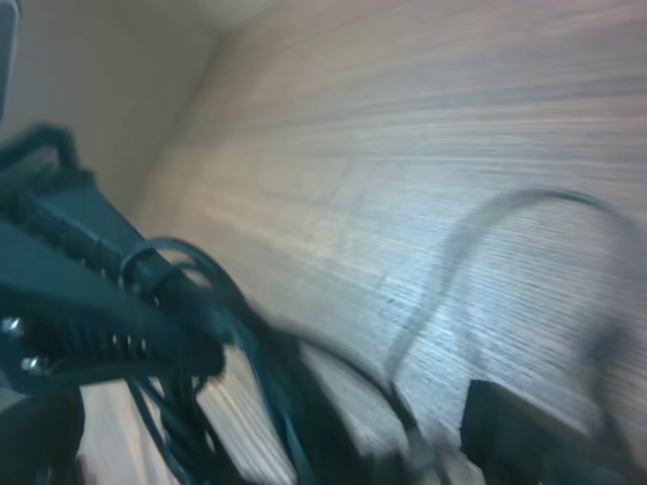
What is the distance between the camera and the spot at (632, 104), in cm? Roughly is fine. 25 centimetres
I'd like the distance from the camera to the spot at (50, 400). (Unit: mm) 78 millimetres
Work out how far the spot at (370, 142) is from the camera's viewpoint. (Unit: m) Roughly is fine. 0.39 metres
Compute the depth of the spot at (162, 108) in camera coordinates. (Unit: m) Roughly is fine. 0.86 metres
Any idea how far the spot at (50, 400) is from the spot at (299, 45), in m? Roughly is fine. 0.60 metres
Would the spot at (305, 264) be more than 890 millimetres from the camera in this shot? no
